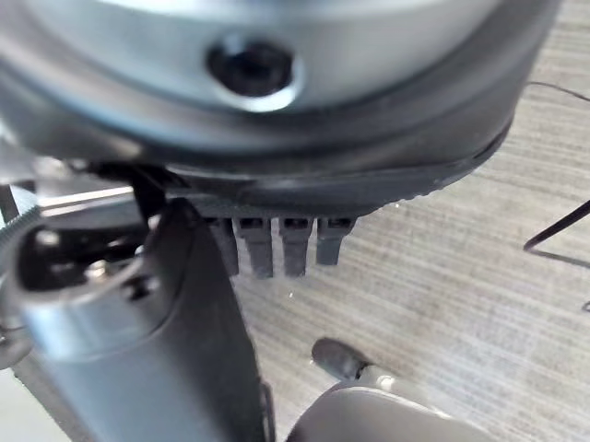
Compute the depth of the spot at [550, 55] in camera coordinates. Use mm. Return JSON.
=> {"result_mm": 590}
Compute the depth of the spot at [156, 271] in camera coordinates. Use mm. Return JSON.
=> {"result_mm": 55}
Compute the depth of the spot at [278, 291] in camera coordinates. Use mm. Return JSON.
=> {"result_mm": 708}
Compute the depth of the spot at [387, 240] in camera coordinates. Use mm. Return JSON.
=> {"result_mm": 628}
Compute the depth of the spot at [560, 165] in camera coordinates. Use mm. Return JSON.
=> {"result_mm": 539}
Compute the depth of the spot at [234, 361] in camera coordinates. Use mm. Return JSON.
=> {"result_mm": 74}
